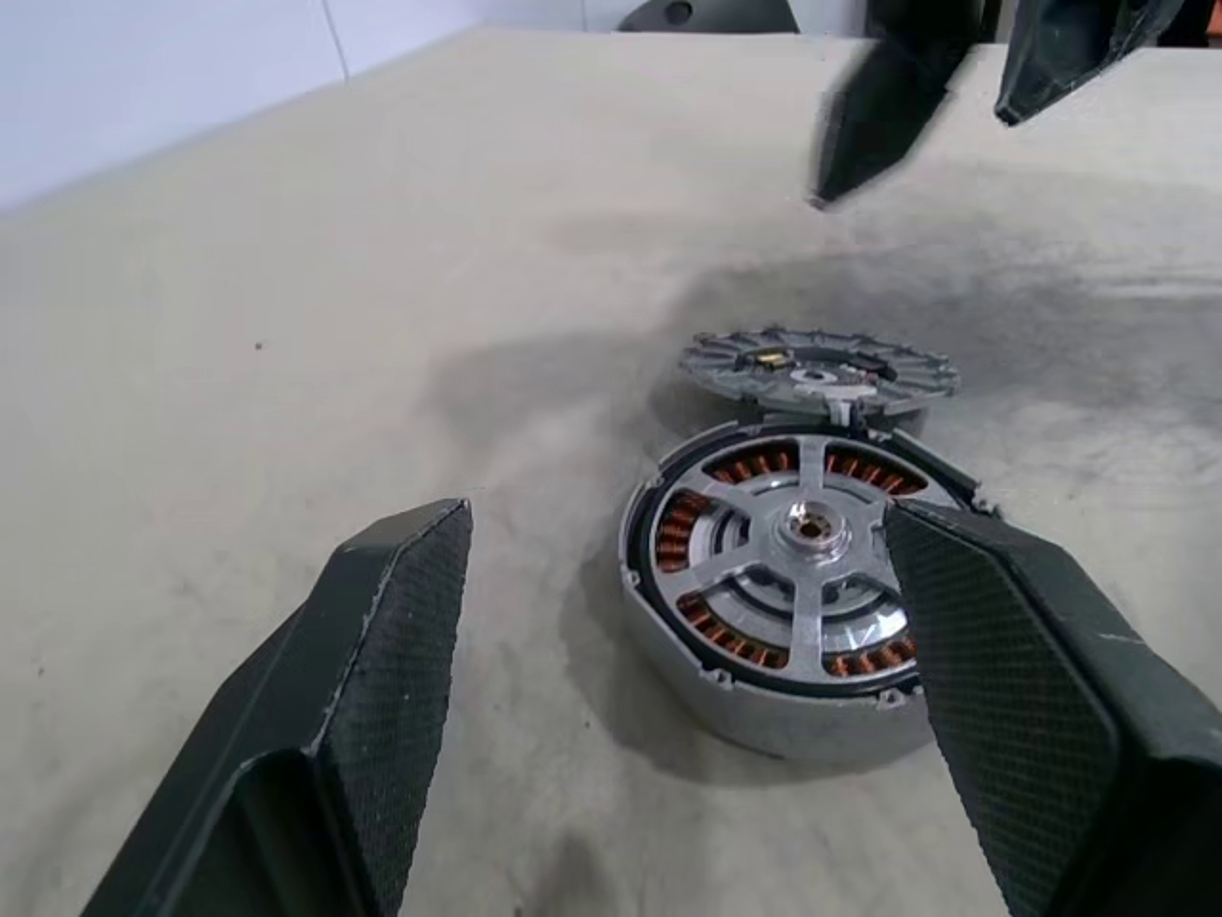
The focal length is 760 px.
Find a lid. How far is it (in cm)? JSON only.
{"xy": [829, 373], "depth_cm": 23.7}
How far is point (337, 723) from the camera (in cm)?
6.1
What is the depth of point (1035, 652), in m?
0.069
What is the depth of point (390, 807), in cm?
7.2
